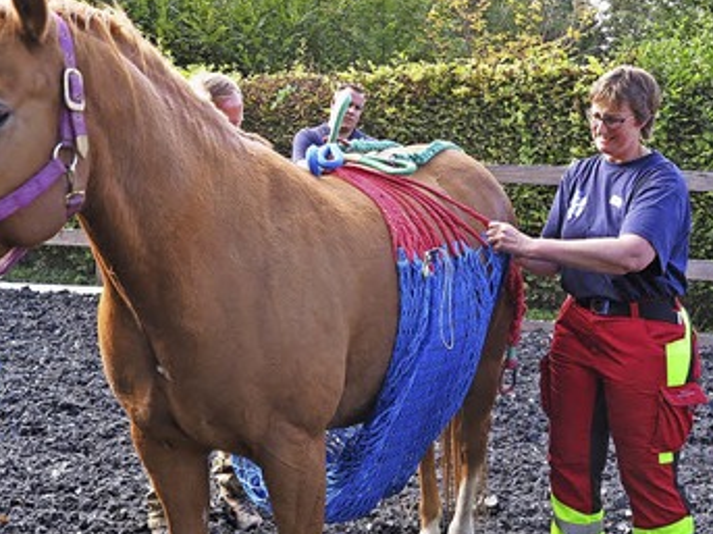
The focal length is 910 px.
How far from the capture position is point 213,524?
13.1 feet

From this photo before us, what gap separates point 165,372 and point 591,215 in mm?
1631

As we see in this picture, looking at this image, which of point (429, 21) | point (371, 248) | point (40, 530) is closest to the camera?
point (371, 248)

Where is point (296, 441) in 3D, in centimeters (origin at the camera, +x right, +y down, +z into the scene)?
(-16, 47, 243)

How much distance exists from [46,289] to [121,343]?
257 inches

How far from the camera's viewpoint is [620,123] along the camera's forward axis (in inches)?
120

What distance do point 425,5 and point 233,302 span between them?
1383 centimetres

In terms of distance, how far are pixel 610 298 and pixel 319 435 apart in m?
1.20

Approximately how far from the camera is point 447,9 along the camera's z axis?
14960mm

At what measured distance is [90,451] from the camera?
4675mm

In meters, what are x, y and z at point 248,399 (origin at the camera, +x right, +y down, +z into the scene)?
(-0.28, 0.34, 2.32)

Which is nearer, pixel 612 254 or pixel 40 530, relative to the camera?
pixel 612 254

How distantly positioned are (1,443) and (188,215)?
122 inches

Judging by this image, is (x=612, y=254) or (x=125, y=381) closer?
(x=125, y=381)

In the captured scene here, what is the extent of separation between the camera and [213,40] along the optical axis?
12795 mm

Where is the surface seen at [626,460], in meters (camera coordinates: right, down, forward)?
(0.91, 0.66, 3.16)

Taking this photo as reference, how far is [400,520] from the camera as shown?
4084 millimetres

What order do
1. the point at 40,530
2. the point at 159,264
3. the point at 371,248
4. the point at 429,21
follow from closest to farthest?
the point at 159,264, the point at 371,248, the point at 40,530, the point at 429,21

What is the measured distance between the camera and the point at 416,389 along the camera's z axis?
2920mm

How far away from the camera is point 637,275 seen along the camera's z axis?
122 inches

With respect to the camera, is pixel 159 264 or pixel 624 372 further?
pixel 624 372

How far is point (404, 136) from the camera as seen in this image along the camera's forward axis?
857 cm

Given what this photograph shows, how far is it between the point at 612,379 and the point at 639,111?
34.8 inches
